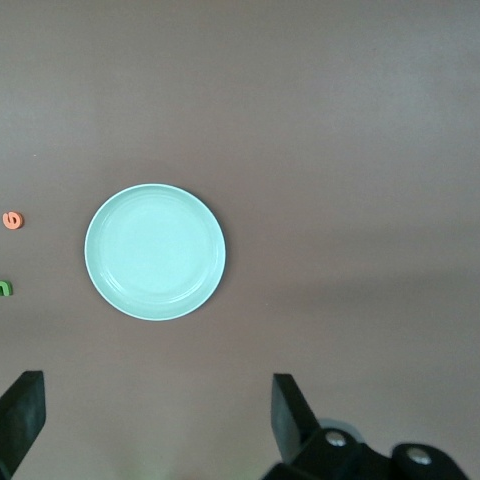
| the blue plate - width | 20 centimeters. |
